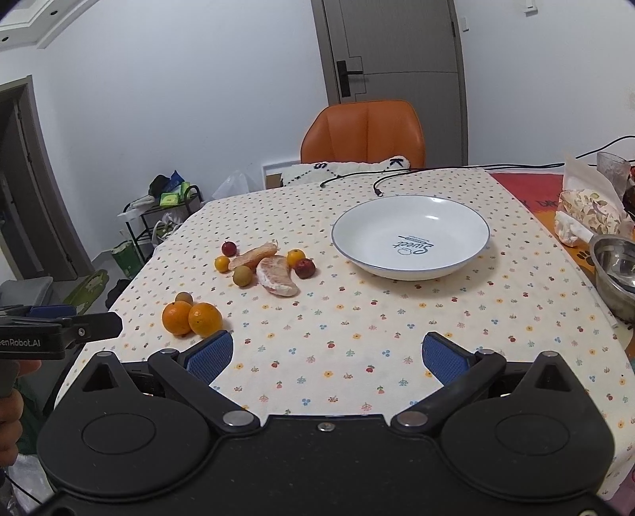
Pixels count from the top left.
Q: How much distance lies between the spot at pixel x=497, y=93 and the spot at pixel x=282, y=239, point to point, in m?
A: ~1.449 meters
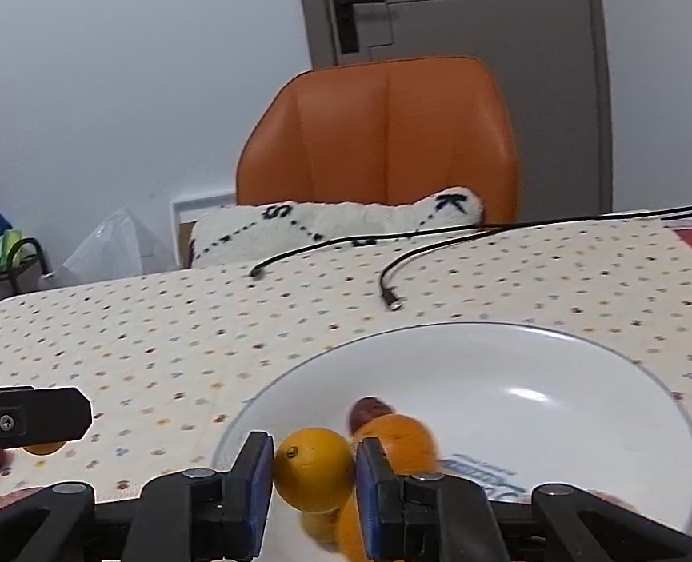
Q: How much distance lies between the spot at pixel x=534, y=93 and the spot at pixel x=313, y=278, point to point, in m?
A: ~1.428 meters
